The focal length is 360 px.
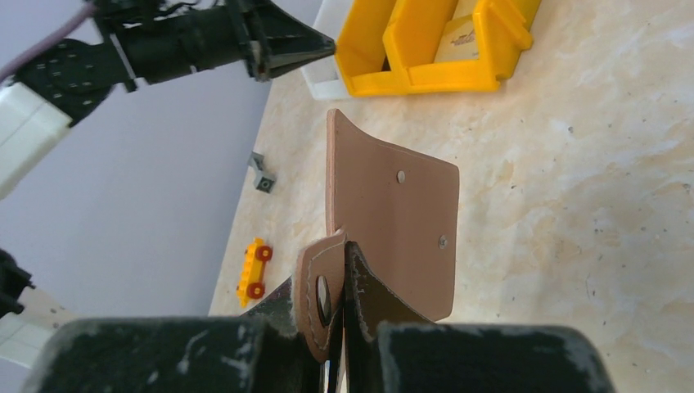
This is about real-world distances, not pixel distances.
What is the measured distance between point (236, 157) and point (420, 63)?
64.2 cm

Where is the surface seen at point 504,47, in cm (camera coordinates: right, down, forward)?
(13.8, -13.3, 30.8)

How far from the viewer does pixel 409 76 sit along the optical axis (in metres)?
0.39

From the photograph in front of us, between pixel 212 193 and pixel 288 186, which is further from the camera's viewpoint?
pixel 212 193

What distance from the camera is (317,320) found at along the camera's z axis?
70 mm

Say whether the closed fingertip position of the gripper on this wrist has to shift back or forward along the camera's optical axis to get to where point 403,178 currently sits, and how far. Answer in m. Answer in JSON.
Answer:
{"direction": "forward", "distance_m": 0.028}

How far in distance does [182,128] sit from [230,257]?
0.33m

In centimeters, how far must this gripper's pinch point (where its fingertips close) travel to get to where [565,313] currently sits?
18.3

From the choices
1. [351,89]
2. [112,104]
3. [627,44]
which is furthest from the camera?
[112,104]

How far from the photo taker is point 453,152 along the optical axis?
14.15 inches

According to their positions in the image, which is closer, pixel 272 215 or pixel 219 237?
pixel 272 215

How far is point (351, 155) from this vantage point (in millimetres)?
135

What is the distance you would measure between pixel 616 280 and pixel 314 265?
21.9 cm

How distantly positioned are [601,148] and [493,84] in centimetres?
10.2

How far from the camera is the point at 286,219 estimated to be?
616mm

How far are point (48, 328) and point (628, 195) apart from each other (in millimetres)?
546

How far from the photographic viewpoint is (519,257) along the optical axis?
0.27 metres

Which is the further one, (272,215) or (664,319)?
(272,215)

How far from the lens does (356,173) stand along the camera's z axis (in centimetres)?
13.8

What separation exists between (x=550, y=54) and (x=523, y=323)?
228mm

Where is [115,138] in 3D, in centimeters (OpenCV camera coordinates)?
(-50.3, -13.1, 76.0)

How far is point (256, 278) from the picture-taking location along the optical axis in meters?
0.60

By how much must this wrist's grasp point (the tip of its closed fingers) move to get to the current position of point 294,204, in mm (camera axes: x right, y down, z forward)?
(-88, -11, 462)

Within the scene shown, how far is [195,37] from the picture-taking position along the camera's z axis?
346 mm

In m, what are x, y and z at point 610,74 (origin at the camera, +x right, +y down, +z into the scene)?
(0.196, -0.092, 0.260)

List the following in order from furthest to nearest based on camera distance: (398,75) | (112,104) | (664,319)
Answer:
1. (112,104)
2. (398,75)
3. (664,319)

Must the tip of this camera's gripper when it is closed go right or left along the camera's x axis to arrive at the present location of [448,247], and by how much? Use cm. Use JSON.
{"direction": "right", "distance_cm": 6.9}
